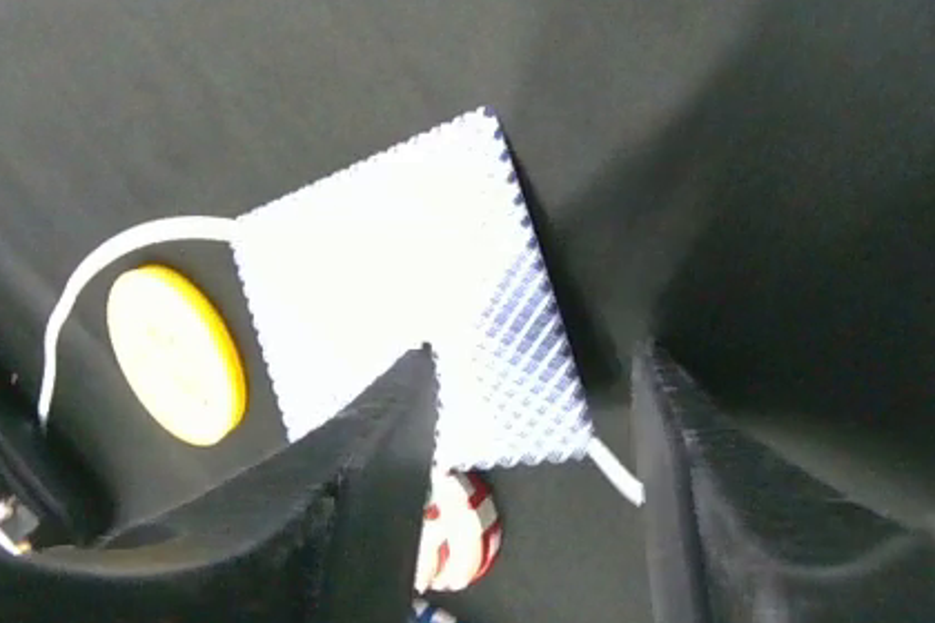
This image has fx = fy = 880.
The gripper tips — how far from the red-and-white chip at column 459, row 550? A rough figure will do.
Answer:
6 centimeters
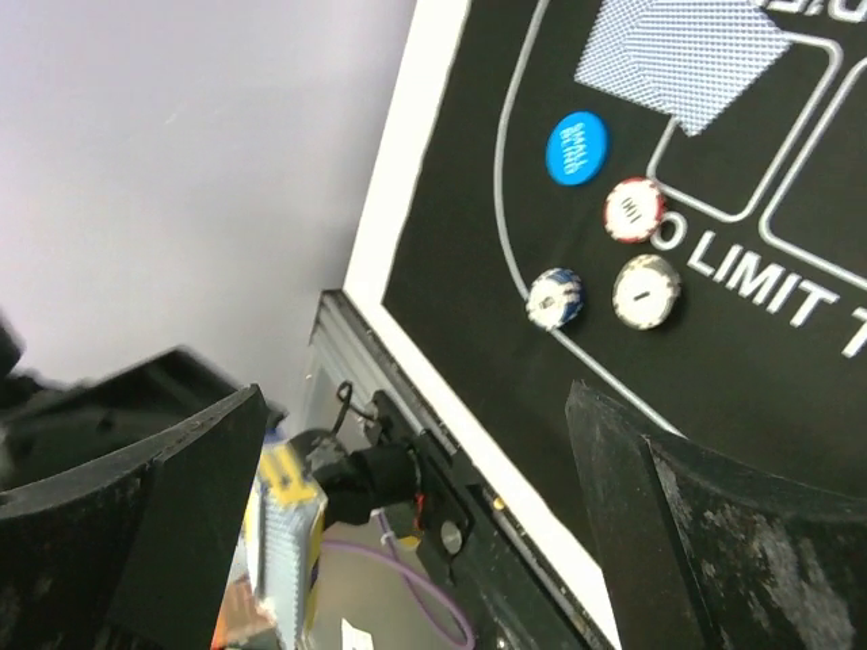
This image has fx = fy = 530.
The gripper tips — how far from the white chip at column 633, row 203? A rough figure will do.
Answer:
25 centimeters
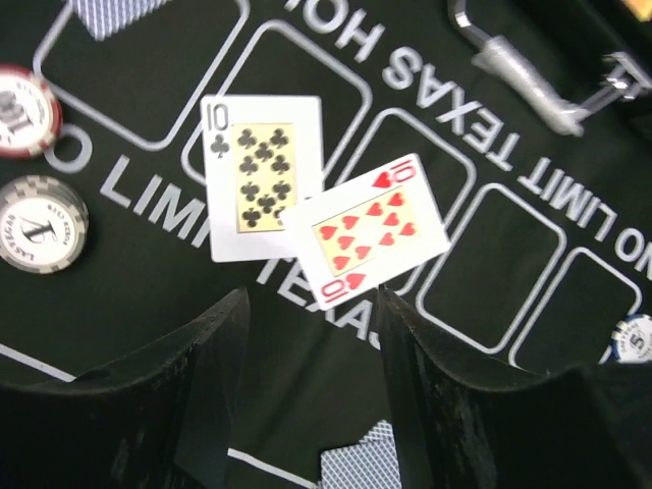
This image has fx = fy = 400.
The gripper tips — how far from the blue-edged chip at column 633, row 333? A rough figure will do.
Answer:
26 centimeters
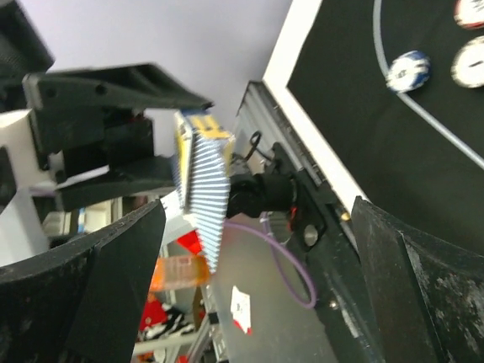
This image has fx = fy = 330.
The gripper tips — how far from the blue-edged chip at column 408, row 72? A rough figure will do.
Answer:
27 centimeters
